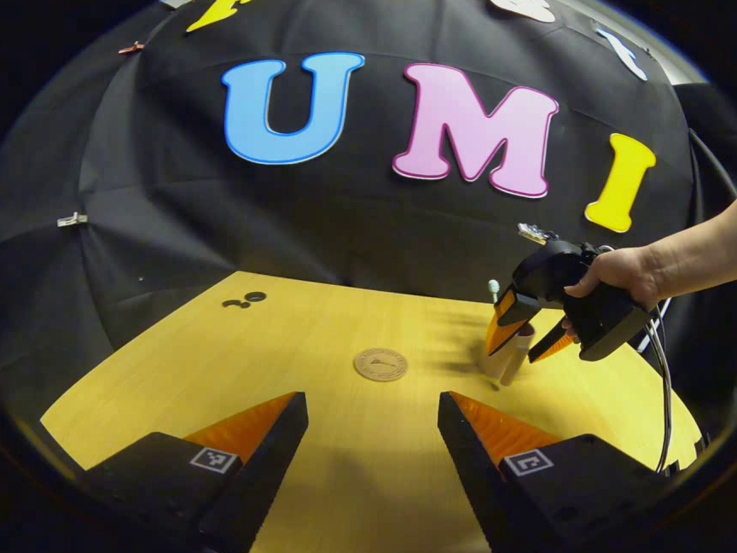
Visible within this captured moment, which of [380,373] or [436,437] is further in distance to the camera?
[380,373]

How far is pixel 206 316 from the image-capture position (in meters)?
0.492

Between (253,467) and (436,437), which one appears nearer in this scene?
(253,467)

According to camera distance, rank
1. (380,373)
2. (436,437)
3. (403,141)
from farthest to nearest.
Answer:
1. (403,141)
2. (380,373)
3. (436,437)

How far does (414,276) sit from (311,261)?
261 mm

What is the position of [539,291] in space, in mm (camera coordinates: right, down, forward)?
(197, 20, 271)

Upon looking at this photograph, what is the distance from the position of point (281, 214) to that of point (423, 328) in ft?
1.424

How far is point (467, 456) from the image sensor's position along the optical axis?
90 millimetres

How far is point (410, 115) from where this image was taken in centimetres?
45.5

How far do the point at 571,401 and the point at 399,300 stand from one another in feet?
1.549

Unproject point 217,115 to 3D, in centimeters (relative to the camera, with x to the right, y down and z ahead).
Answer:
(-34.9, -41.5, 44.9)

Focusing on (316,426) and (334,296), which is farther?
(334,296)

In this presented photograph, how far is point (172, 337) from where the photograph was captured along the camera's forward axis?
402mm

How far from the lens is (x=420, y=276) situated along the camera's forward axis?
670 millimetres

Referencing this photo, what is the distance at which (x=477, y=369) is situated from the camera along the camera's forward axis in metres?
0.428

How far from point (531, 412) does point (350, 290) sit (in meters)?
0.525

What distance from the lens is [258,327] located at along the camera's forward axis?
1.615 ft

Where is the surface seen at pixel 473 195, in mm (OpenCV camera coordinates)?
(228, -201, 538)

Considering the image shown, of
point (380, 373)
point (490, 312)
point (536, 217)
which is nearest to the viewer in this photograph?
point (380, 373)

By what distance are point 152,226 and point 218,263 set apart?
0.754 ft

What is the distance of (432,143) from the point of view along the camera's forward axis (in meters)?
0.483

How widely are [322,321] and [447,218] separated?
14.52 inches

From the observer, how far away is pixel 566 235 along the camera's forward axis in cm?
54.9
